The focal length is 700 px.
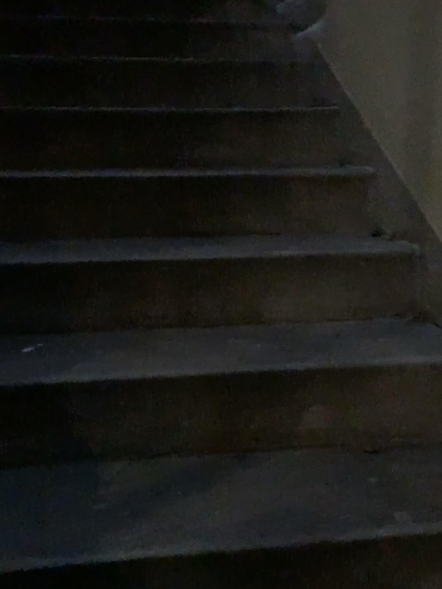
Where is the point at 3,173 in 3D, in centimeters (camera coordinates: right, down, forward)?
(-59, -33, 190)

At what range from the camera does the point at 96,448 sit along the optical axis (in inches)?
54.0

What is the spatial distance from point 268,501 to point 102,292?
0.65m

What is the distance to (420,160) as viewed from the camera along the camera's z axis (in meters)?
1.75

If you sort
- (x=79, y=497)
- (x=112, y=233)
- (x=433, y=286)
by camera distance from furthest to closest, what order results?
(x=112, y=233) → (x=433, y=286) → (x=79, y=497)

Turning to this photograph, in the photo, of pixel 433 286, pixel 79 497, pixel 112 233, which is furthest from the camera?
pixel 112 233

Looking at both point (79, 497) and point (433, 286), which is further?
point (433, 286)

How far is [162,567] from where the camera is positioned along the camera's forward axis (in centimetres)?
108

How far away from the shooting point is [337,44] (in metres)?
2.34

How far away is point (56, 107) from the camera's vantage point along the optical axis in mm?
2261

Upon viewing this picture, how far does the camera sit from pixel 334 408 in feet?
4.71

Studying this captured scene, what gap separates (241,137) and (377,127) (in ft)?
1.47

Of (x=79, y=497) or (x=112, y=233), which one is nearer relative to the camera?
(x=79, y=497)

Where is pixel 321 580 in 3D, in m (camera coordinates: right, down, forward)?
(0.16, 0.45, 1.13)

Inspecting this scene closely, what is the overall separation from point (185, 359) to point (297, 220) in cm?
69

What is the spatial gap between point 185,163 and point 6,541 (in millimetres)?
1286

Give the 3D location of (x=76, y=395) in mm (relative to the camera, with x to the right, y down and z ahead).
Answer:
(-275, 192, 1341)

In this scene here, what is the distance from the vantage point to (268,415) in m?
1.41

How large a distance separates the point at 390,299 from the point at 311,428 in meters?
0.47

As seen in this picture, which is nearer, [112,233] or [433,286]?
[433,286]

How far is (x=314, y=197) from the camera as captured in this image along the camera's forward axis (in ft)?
6.66

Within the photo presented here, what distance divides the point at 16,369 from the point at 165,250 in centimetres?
50

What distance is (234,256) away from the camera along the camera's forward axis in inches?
67.0
